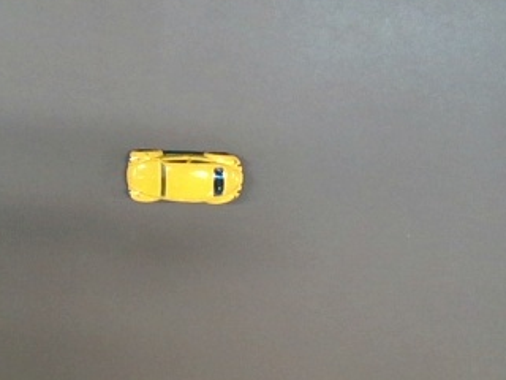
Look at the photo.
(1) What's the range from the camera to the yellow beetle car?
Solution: The yellow beetle car is at a depth of 53.3 cm.
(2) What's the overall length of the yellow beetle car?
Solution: In real life, the yellow beetle car is about 10.2 cm long.
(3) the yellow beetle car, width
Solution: The true width of the yellow beetle car is 4.3 cm.
